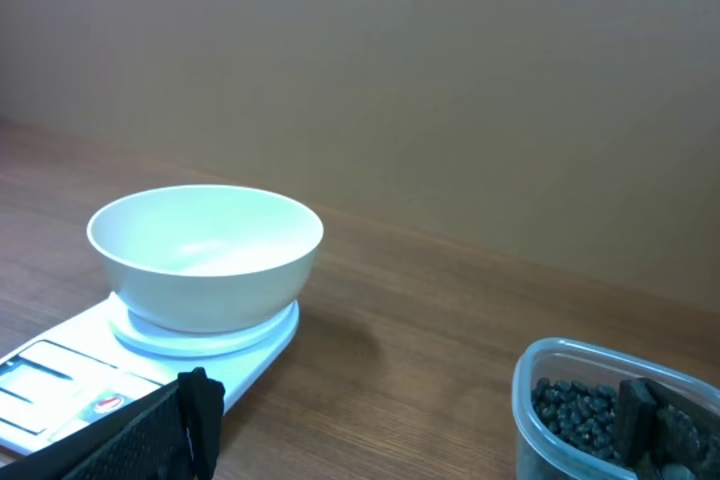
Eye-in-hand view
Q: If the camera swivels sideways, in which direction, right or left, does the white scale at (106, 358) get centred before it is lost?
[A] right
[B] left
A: B
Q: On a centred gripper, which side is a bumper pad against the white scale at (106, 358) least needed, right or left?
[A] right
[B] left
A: A
